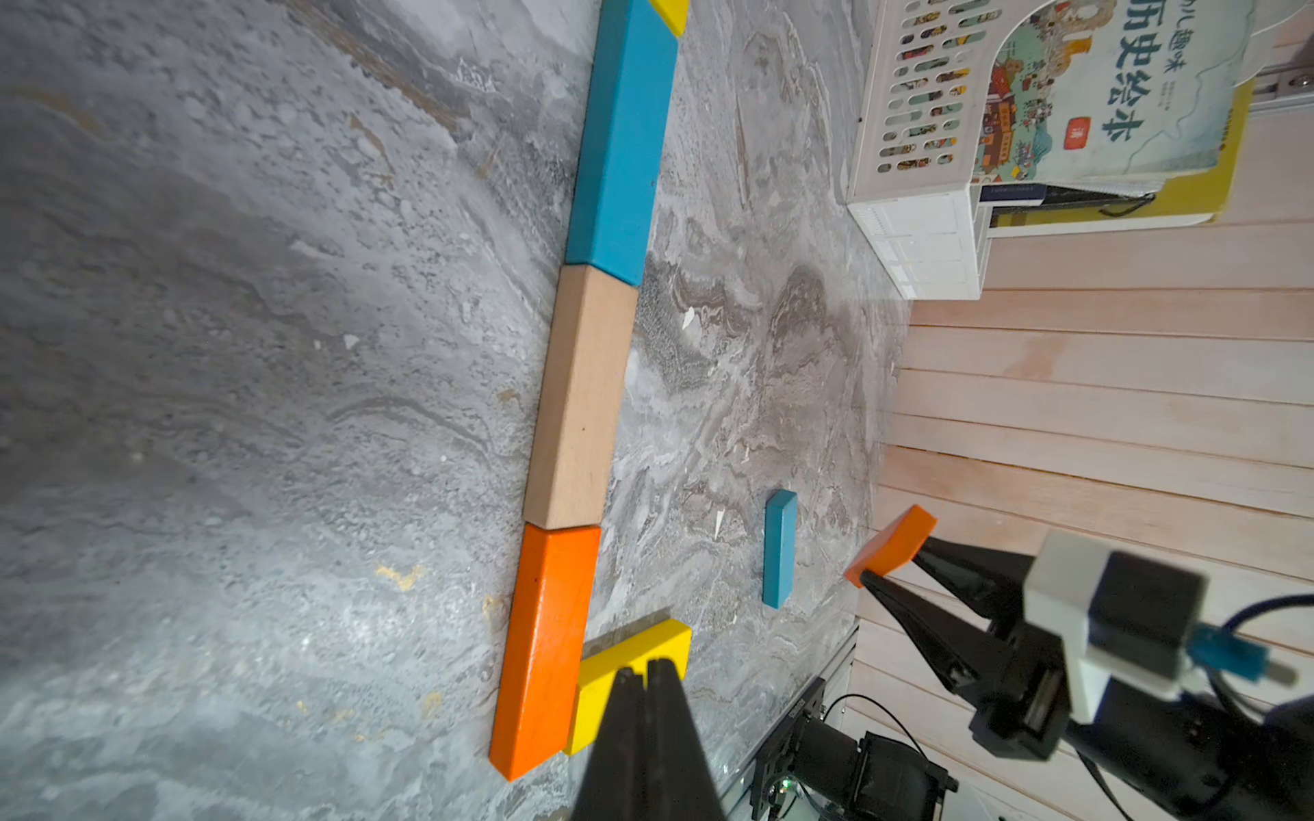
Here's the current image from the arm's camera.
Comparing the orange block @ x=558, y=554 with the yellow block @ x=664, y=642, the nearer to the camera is the orange block.
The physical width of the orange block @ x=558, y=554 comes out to 31 mm.
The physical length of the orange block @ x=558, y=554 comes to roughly 89 mm.
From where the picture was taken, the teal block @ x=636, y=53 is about 163 mm away.
